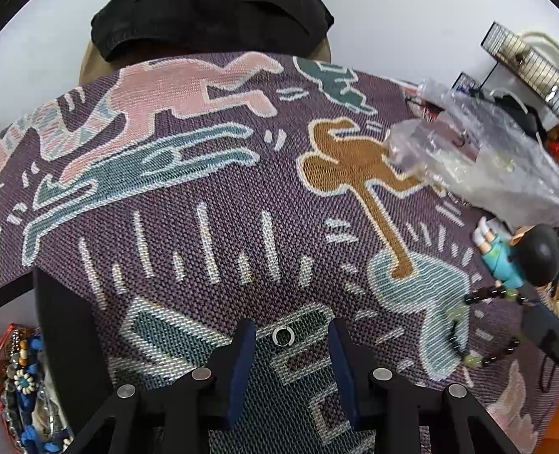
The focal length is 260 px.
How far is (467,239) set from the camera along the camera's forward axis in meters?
0.22

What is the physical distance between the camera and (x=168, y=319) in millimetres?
133

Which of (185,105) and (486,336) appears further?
(185,105)

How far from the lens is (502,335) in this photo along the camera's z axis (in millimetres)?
159

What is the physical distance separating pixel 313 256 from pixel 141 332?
0.12 m

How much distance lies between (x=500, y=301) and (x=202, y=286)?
27.9cm

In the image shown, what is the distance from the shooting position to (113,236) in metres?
0.15

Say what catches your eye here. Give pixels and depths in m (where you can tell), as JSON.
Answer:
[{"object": "small silver ring", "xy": [283, 336]}, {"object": "woven cloth", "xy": [213, 236], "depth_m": 0.167}]

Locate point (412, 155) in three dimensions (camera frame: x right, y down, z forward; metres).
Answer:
(0.125, -0.072, 0.217)

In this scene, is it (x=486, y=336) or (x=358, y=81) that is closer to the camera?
(x=486, y=336)

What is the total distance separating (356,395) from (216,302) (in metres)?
0.10

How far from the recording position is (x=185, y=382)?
6.8 centimetres

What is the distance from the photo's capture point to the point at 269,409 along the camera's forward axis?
0.12 m

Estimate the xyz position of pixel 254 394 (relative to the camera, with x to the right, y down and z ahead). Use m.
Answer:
(-0.015, 0.091, 0.119)

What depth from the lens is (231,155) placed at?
0.21m

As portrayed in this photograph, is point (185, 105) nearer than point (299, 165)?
No

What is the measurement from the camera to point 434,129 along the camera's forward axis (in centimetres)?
25.1

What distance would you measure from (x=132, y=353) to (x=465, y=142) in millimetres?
374
